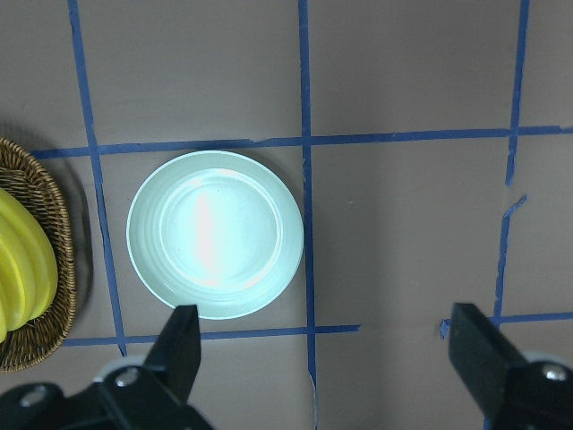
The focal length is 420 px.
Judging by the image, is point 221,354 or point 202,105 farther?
point 221,354

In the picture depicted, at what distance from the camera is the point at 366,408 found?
1.840 ft

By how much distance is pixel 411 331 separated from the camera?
1.759ft

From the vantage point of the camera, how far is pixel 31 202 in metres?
0.469

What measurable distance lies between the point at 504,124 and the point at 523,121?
2.2 cm

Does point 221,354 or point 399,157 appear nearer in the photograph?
point 399,157

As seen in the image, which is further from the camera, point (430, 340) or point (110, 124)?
point (430, 340)

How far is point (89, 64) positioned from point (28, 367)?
352 millimetres

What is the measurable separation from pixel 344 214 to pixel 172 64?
25.3cm

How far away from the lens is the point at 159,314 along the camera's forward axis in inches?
20.37

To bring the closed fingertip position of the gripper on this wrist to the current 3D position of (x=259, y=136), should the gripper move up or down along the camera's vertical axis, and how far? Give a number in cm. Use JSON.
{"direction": "up", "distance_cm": 12.5}

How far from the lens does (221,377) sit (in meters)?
0.541

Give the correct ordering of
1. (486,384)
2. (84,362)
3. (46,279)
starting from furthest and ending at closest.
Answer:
(84,362), (46,279), (486,384)

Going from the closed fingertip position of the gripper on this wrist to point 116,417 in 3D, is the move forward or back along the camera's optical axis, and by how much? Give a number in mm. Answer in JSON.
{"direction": "back", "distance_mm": 74}

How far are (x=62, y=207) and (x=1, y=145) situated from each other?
89 mm

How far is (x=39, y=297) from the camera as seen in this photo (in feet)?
1.488

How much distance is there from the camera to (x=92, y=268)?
0.500 m

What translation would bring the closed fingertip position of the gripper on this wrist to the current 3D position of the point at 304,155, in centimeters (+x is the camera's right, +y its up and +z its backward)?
(0.1, 10.5, -31.9)

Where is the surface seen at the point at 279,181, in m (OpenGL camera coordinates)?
(-0.015, 0.035, -0.461)

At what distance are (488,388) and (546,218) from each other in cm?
46.7

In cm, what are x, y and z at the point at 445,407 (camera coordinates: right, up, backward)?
(20.5, -26.2, -56.6)

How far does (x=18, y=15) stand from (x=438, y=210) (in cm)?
50.6

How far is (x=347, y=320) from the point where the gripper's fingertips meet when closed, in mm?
386

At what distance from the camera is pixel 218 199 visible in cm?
47.9

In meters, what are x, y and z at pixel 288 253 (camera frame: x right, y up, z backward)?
(-0.006, -0.046, -0.489)

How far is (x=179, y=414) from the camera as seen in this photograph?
8.0cm

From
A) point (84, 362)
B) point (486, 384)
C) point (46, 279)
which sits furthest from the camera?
point (84, 362)
